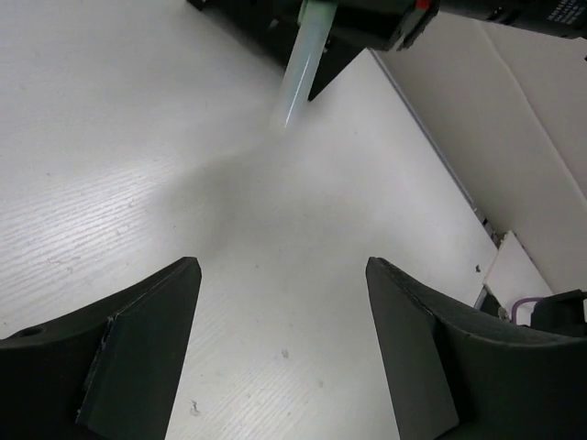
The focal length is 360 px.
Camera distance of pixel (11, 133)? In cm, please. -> 25.6
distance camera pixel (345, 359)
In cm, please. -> 35.6
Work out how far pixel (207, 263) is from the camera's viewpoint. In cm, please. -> 30.9
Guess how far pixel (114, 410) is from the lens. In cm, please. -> 8.1
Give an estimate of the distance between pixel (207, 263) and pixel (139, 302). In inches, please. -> 8.5
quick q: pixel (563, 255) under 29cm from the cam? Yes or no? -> no
